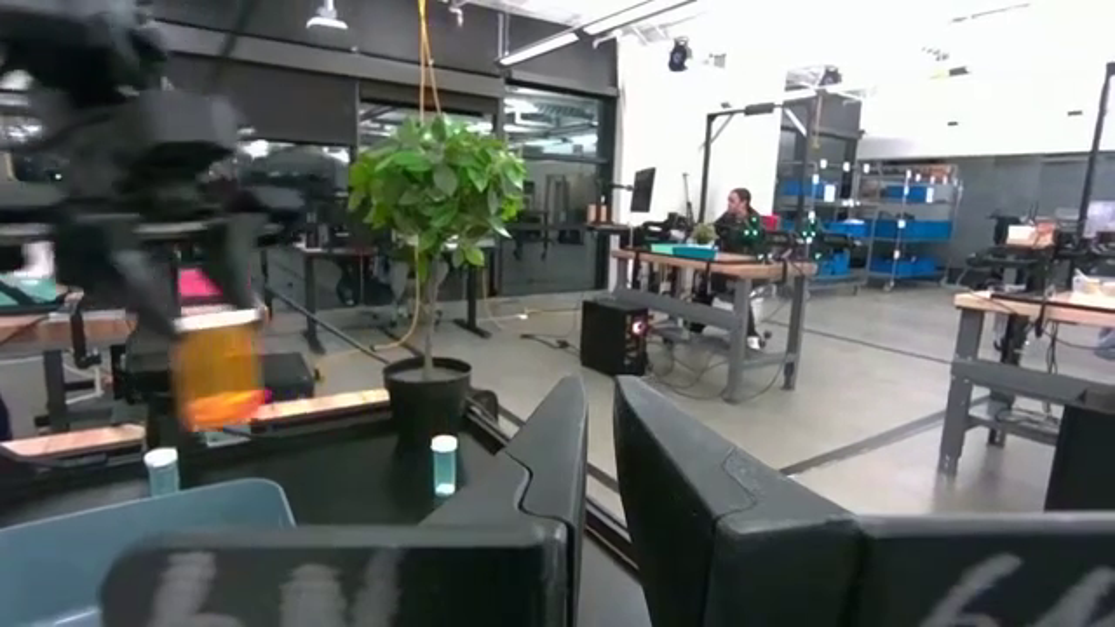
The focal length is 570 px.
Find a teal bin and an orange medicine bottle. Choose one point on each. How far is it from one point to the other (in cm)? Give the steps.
Teal bin: at (60, 551), depth ≈ 41.6 cm
Orange medicine bottle: at (215, 357), depth ≈ 32.5 cm
Difference in the image plane ≈ 22.9 cm
Depth difference = 41.6 − 32.5 = 9.1 cm
Distance = √(difference in the image plane² + depth difference²) = √(22.9² + 9.1²) = 24.6 cm
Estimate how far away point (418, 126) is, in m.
0.65
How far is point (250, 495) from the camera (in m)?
0.48
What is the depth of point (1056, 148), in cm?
474.9
